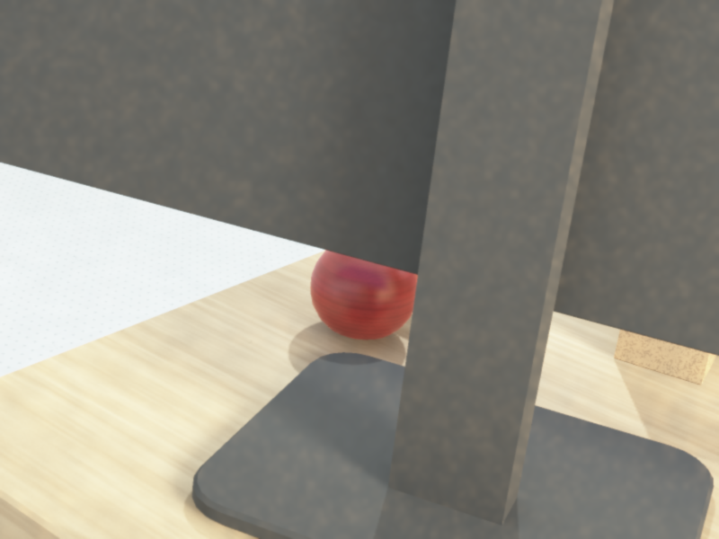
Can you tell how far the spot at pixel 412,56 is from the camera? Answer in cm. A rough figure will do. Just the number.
49
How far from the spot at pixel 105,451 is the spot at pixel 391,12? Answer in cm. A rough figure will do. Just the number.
25
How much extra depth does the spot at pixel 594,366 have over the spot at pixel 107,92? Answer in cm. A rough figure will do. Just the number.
13
